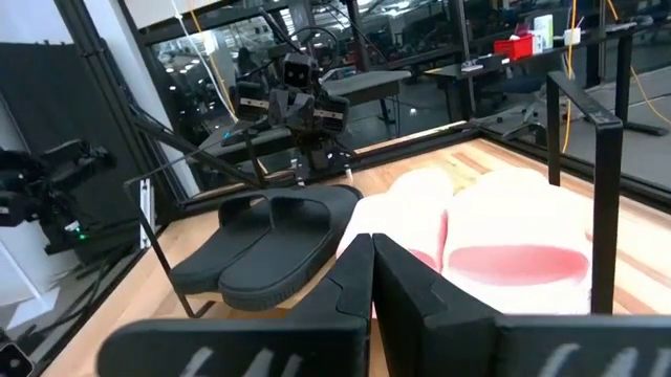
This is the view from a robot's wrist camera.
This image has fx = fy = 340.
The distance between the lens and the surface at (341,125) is 24.4 inches.
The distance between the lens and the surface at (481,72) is 88.2 inches.
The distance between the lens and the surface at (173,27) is 124.1 inches.
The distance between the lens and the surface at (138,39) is 123.0 inches.
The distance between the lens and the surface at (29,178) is 27.2 inches.
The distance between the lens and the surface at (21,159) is 27.5 inches.
